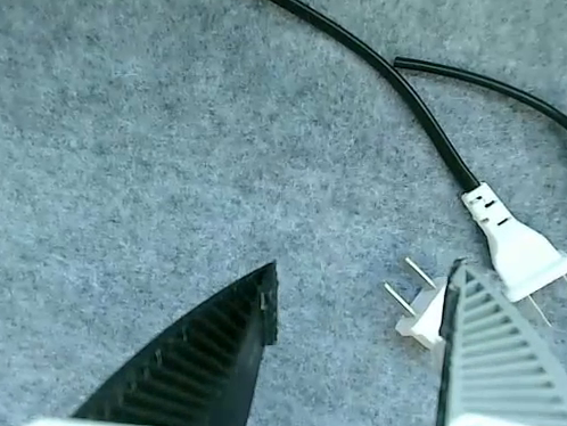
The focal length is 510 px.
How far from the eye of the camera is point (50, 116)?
19.0cm

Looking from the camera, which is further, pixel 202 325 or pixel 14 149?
pixel 14 149

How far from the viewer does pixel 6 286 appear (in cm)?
20.7

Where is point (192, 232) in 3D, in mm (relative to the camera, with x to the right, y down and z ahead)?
(-34, 7, 192)

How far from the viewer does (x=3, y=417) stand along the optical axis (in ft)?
0.722

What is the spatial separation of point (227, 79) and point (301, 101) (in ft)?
0.088

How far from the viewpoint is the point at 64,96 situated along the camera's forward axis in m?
0.188

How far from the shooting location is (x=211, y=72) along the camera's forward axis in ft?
0.588

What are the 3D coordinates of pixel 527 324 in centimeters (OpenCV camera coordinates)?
(5.0, 2.3, 10.4)

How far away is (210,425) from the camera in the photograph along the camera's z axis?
83 millimetres

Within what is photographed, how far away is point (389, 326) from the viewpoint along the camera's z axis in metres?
0.191

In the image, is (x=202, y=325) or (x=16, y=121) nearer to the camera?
(x=202, y=325)

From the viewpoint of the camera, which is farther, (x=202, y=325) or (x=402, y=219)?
(x=402, y=219)

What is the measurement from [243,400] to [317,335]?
9.4 cm

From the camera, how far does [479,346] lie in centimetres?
9.9

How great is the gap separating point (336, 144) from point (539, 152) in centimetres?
6.8

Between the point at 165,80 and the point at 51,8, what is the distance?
46mm

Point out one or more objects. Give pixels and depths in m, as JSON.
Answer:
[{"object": "white two-prong plug", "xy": [517, 255], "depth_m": 0.170}]
